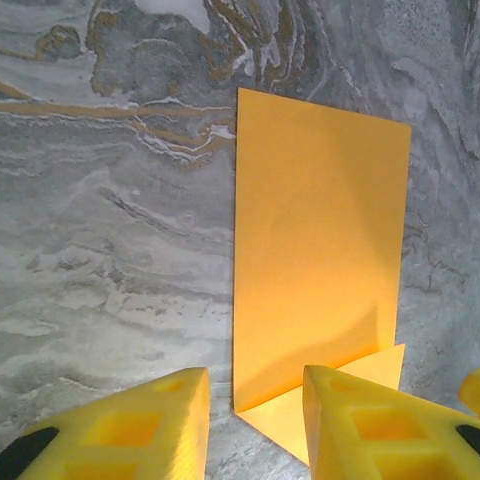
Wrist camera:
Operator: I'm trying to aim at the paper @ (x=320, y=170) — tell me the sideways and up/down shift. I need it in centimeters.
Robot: Right by 2.4 centimeters, up by 3.3 centimeters.
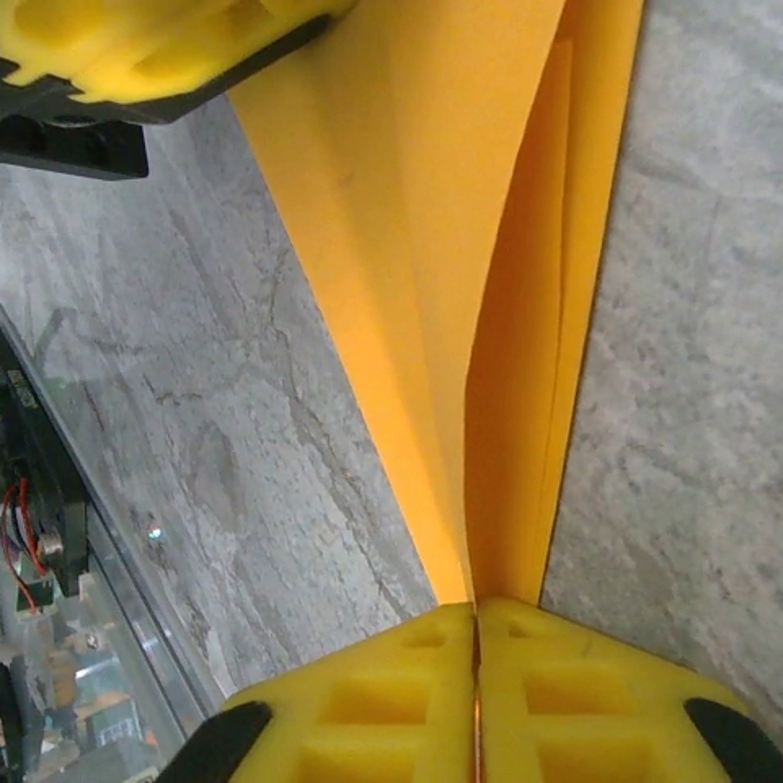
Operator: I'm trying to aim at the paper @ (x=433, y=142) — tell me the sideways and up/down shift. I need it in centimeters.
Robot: Left by 0.6 centimeters, up by 6.6 centimeters.
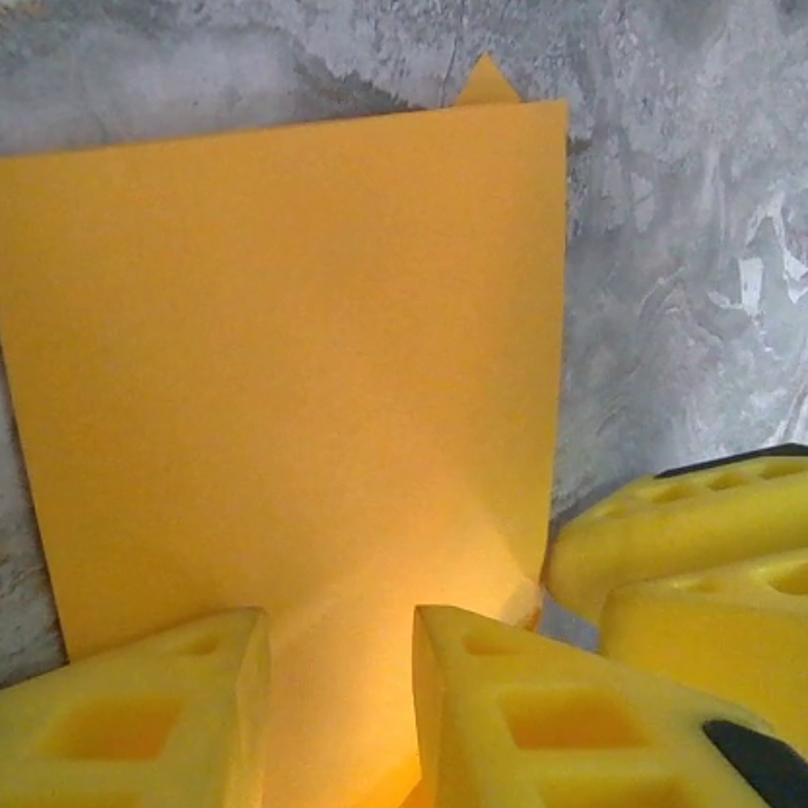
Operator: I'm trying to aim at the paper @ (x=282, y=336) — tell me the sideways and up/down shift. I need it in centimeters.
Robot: Left by 0.6 centimeters, up by 3.6 centimeters.
